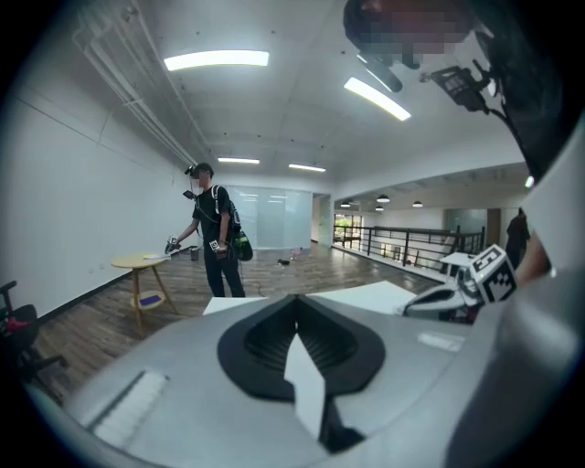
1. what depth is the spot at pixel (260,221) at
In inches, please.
The depth is 187.9 in.
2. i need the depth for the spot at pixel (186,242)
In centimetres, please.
Estimated at 369.1 cm.
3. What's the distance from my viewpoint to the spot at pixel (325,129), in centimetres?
I'd say 315.4 cm.
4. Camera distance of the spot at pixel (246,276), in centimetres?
Maybe 244.3 cm.
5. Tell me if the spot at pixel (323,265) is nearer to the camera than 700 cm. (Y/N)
Y.
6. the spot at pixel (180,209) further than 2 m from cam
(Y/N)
Y.
